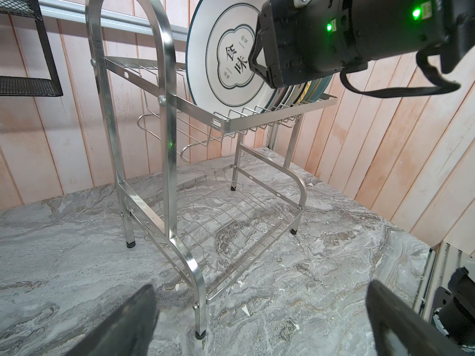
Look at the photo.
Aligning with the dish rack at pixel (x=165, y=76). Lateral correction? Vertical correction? 0.087m left; 0.075m up
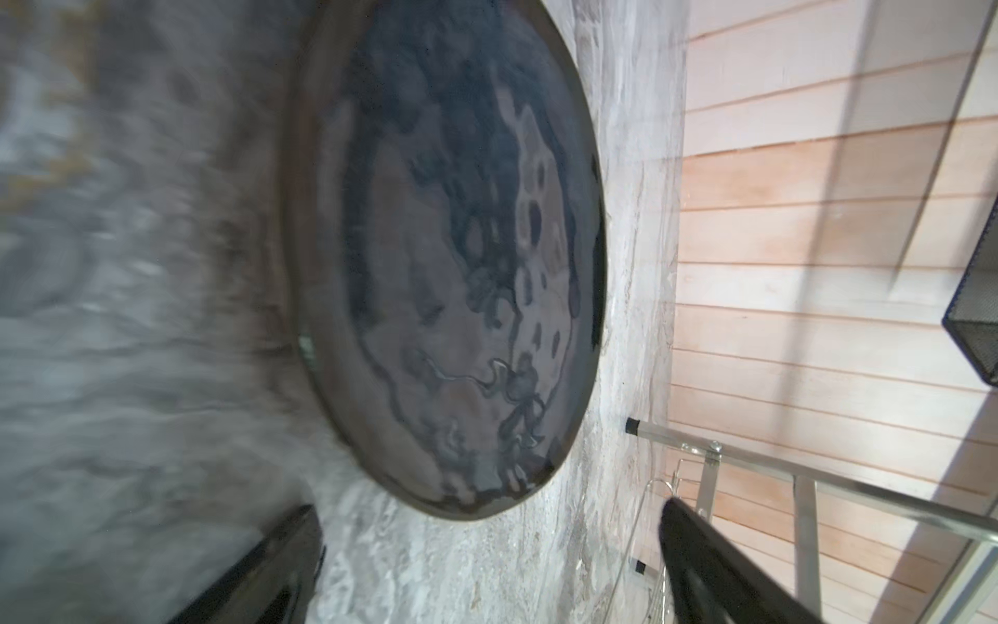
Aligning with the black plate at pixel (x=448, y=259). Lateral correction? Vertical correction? 0.011m left; 0.055m up
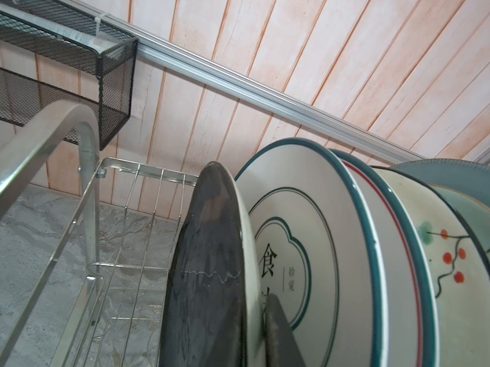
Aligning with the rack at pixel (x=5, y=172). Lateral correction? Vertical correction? 0.104m left; 0.043m up
